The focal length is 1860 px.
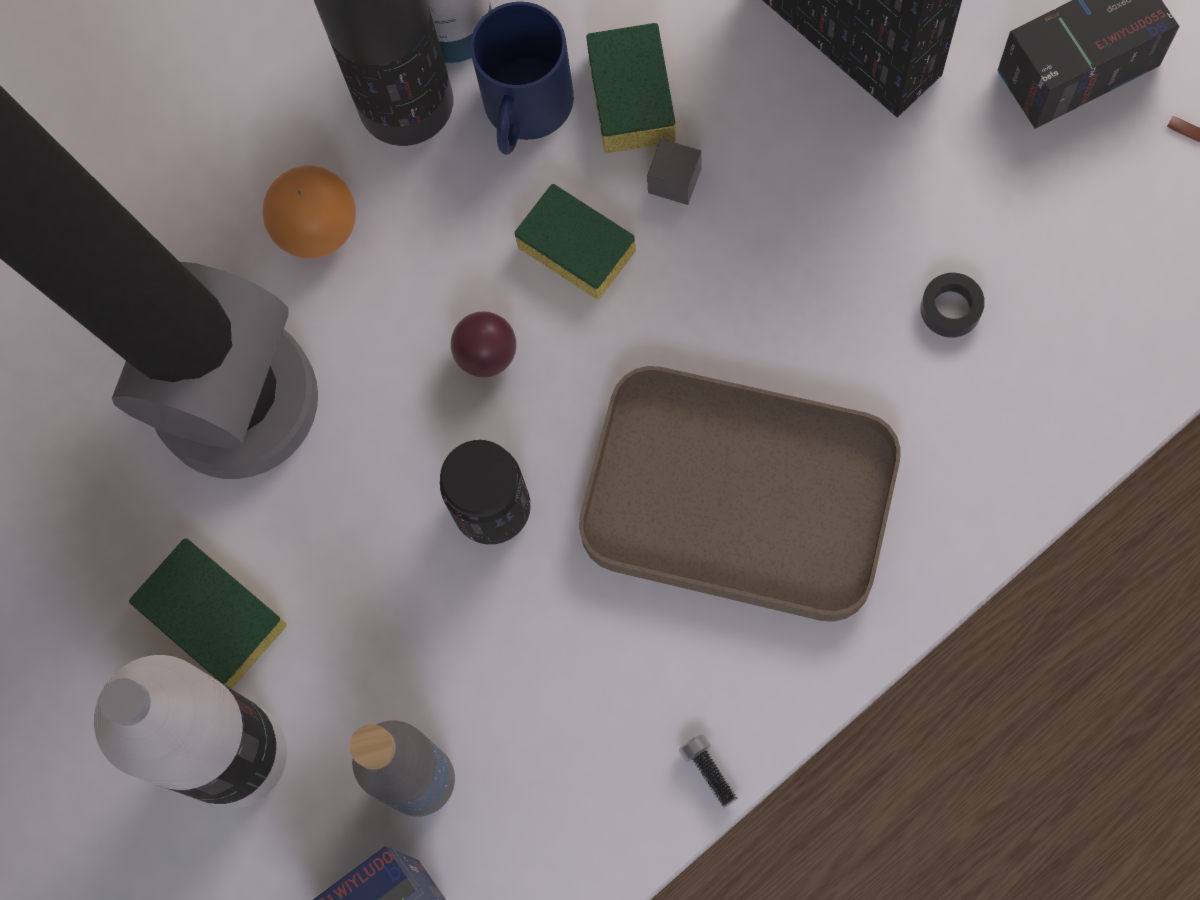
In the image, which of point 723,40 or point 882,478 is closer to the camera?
point 882,478

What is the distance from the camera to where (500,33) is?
1.641 metres

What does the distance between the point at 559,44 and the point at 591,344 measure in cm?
26.6

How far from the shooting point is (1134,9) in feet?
5.252

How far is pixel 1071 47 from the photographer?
1.594m

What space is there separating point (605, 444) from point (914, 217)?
0.342m

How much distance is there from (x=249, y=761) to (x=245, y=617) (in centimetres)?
15.3

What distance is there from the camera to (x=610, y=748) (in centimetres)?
152.5

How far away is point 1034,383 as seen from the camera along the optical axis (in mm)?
1591

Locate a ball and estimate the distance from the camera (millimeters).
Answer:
(483,344), 1568 millimeters

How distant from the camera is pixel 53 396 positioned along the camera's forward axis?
1635mm

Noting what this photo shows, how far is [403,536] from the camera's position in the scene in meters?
1.583

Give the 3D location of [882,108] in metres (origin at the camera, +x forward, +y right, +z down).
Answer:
(1.668, 0.254, -0.306)

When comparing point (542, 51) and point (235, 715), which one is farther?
point (542, 51)

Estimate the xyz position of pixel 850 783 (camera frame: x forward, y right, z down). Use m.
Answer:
(2.306, 0.311, 0.414)

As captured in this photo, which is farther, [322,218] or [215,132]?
[215,132]

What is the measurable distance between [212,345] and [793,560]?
1.664 ft

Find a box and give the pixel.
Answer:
(1083,53)

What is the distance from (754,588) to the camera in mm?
1552
